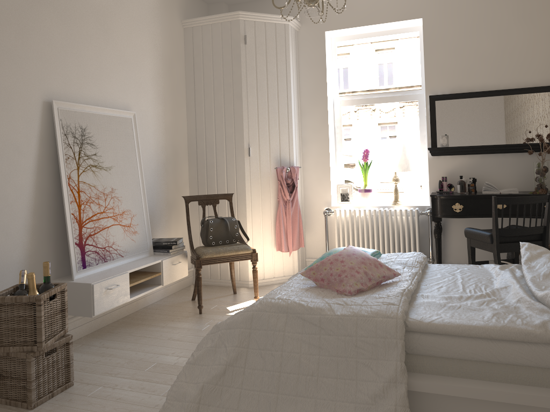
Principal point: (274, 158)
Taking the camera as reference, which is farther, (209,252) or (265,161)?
(265,161)

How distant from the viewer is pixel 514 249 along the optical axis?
11.1 ft

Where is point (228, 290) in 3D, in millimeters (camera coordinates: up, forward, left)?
(-1211, 4337, 425)

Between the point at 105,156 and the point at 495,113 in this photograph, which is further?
the point at 495,113

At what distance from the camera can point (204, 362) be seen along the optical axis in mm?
2094

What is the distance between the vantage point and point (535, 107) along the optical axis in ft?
13.6

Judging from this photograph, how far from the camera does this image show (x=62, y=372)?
97.0 inches

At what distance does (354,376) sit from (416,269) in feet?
2.98

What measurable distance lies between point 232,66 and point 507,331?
11.0 ft

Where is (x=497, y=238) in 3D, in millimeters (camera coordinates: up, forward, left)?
(-569, 3342, -1570)

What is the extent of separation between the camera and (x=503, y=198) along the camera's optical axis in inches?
131

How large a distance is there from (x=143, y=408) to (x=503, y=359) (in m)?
1.62

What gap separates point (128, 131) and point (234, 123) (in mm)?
1078

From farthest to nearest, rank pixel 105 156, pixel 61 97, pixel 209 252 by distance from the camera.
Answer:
pixel 209 252 > pixel 105 156 > pixel 61 97

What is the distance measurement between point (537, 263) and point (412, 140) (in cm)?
238

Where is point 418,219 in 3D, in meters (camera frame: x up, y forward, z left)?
(-0.56, 4.36, -1.32)

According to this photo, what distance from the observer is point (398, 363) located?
5.97 ft

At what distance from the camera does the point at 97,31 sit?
11.6ft

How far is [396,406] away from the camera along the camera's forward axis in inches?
69.4

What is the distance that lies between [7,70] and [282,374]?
2.30m

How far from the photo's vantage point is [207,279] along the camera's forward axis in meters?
4.57

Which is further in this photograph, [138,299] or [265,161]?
[265,161]

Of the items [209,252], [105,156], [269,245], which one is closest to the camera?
[105,156]
